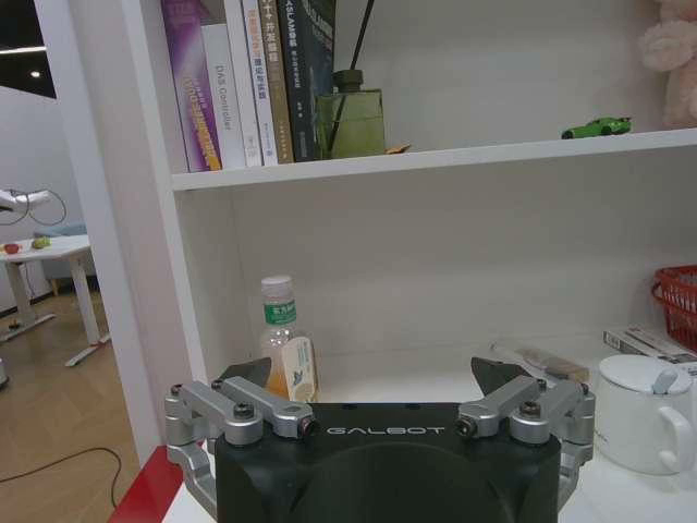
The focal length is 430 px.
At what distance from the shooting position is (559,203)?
28.73 inches

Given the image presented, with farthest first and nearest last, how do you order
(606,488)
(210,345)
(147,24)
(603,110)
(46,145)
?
(46,145) → (603,110) → (210,345) → (147,24) → (606,488)

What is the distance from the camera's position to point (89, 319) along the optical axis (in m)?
2.937

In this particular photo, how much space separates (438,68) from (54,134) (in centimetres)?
540.9

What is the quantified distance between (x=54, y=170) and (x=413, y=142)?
524.7cm

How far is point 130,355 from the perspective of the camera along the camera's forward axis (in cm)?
79.5

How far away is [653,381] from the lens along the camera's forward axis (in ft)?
1.434

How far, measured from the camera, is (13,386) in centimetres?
253.3

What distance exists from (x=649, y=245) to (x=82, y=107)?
99.2 cm

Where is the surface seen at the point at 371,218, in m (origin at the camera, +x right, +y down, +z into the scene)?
(0.037, -0.084, 0.736)

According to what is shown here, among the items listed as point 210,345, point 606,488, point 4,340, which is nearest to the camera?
point 606,488

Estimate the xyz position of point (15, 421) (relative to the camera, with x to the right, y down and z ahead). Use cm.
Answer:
(-168.5, 77.2, 214.2)

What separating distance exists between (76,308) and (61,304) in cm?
32.7

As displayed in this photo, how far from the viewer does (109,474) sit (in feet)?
5.515

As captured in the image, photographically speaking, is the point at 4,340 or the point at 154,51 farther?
the point at 4,340

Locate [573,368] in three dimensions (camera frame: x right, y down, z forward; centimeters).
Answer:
(33.1, 15.0, 63.3)

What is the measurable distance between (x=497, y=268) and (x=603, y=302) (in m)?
0.210

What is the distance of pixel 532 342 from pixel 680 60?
47.5cm

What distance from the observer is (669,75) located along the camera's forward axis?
67.8 centimetres

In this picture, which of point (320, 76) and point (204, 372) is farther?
point (320, 76)

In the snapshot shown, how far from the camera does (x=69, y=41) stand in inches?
26.43

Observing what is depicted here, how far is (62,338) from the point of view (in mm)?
3255

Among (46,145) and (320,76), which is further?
(46,145)
